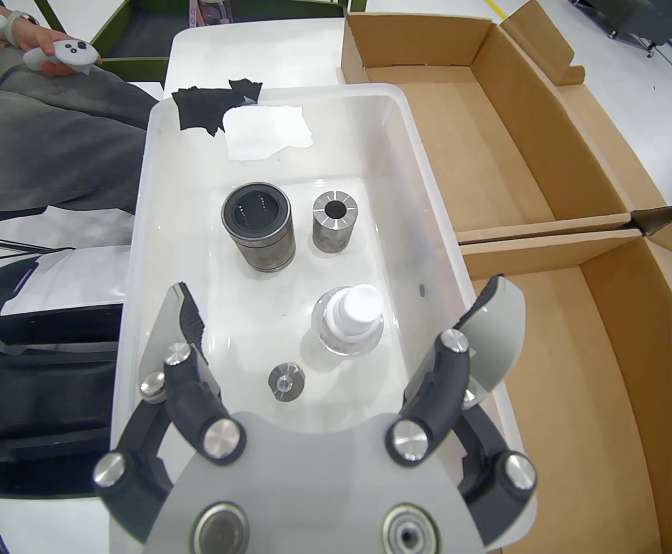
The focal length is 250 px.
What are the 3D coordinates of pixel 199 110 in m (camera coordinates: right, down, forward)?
(-0.100, -0.123, 0.191)

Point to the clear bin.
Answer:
(419,173)

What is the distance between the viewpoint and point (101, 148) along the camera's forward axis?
41.1 cm

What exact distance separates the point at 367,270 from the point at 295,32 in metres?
0.411

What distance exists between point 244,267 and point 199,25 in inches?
30.03

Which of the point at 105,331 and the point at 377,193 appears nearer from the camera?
the point at 377,193

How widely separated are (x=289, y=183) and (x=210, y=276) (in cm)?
12.8

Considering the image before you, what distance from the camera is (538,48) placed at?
1.134ft

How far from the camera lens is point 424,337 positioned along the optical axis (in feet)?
0.619

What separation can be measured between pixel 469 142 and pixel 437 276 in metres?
0.245

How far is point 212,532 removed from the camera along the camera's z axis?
0.140 feet

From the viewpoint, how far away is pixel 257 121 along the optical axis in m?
0.208

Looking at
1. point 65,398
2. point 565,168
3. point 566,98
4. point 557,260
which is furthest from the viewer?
point 65,398

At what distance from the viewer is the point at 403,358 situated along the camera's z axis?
0.719 ft

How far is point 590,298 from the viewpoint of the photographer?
0.244 meters

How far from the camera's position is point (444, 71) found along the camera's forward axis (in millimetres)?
358

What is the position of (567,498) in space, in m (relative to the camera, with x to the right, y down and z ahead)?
(0.201, 0.193, 0.180)

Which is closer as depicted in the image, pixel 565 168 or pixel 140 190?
pixel 140 190
